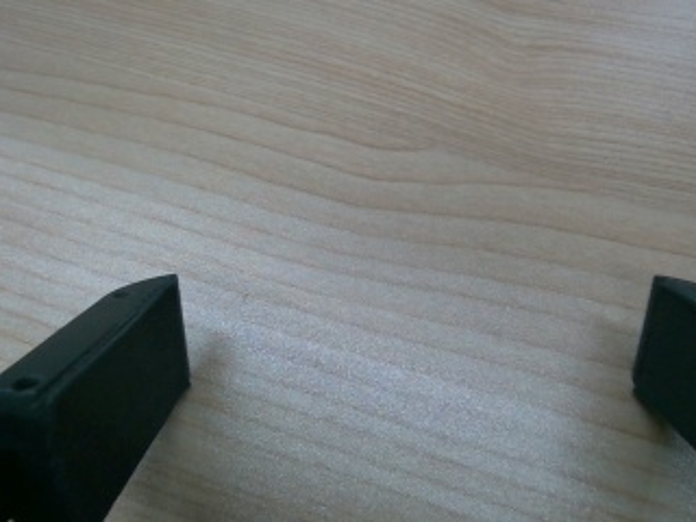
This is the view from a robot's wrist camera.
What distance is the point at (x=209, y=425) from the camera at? 3.9 inches
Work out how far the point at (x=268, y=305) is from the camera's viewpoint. 4.3 inches
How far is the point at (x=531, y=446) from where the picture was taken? 3.7 inches
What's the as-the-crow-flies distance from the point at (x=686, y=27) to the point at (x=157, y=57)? 6.5 inches
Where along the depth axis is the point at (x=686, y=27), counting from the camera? 5.6 inches
